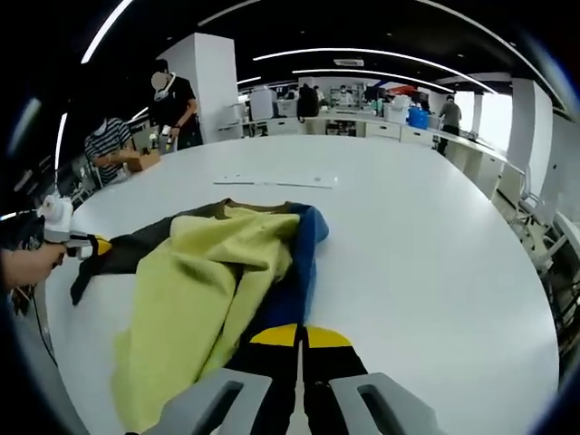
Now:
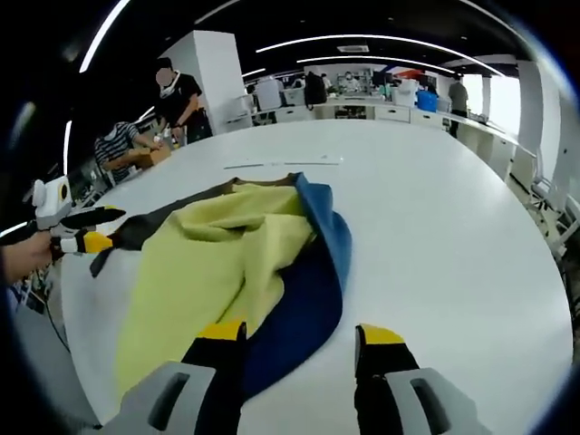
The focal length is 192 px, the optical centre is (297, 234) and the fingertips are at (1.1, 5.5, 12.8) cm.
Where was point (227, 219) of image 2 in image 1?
[220, 250]
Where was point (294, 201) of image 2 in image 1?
[290, 233]
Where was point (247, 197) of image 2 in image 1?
[243, 225]
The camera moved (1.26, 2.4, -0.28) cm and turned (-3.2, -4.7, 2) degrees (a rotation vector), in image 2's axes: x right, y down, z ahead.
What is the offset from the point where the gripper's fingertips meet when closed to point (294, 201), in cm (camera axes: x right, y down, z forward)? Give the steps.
Match in image 1: (290, 233)
Lens distortion: small
With the camera's turn undone = (290, 233) rotated by (3.2, 4.7, -2) degrees = (306, 222)
Shift in y = 222 - 201 = 21 px
Pixels from centre = 222 - 234 = -12 px
Depth = (focal length * move down - pixels from centre * move ahead) / shift = (192 * 2.4 - (-12) * (-0.28)) / 21 = (460.8 - 3.36) / 21 = 457.44 / 21 = 21.8 cm
Right of the camera = (x - centre x) * depth / focal length = (294 - 297) * 21.8 / 192 = -0.3 cm
Down from the camera = (y - centre y) * depth / focal length = (201 - 234) * 21.8 / 192 = -3.7 cm
From the fingertips = (right, down, depth) - fingertips = (-0.3, -3.7, 21.8) - (1.1, 5.5, 12.8) = (-1.4, -9.2, 9.0) cm
Would the fingertips close on that exact spot? no
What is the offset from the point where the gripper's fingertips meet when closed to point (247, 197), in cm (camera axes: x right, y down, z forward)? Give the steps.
Match in image 1: (243, 225)
Lens distortion: too large to triangulate
Depth by eye: about 26.1 cm
Right of the camera: about -7.0 cm
Down from the camera: about -5.2 cm
From the fingertips = (right, down, depth) - fingertips = (-7.0, -5.2, 26.1) - (1.1, 5.5, 12.8) = (-8.1, -10.7, 13.3) cm
Would the fingertips close on that exact spot? no
